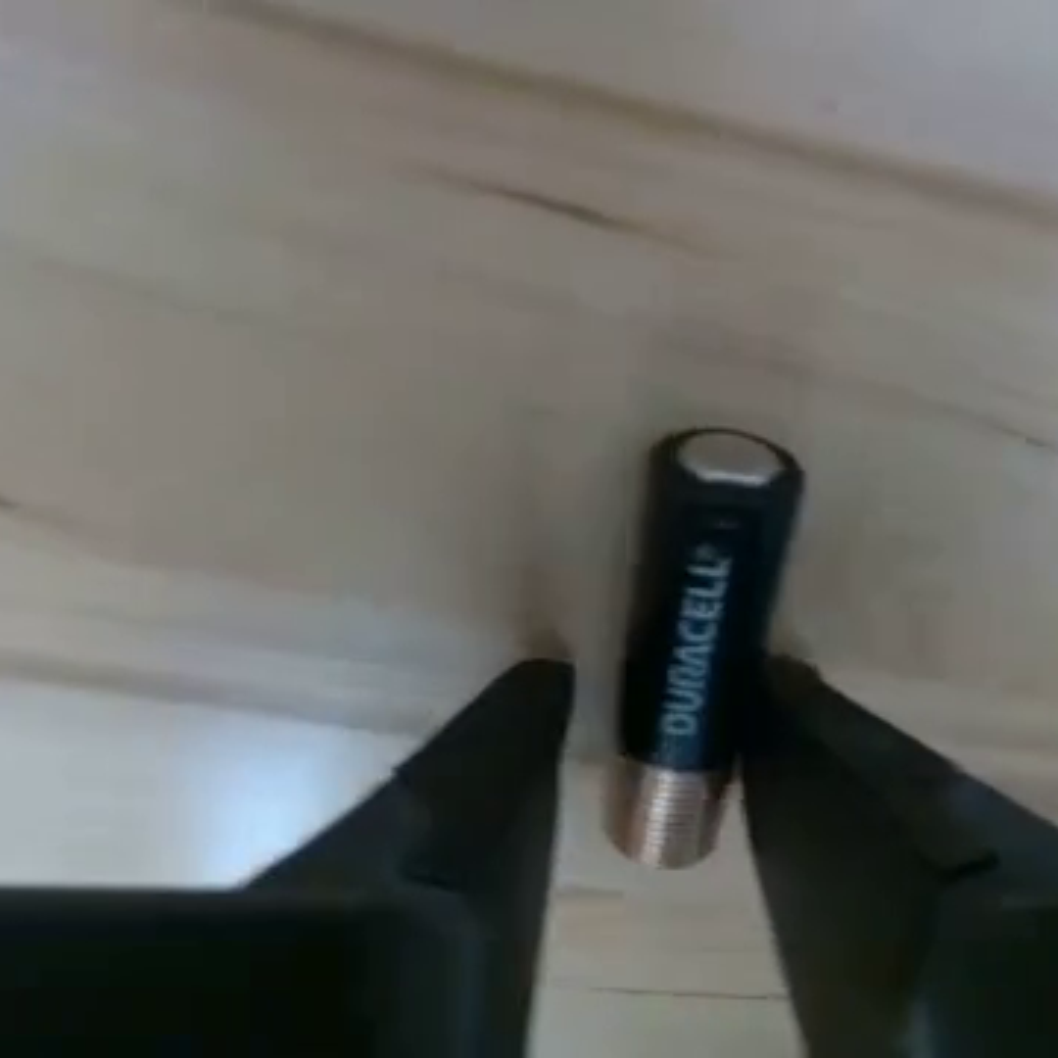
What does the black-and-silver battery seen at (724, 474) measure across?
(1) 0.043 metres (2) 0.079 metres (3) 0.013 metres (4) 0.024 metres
(3) 0.013 metres
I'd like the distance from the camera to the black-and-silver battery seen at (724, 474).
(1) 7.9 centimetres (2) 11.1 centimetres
(1) 7.9 centimetres
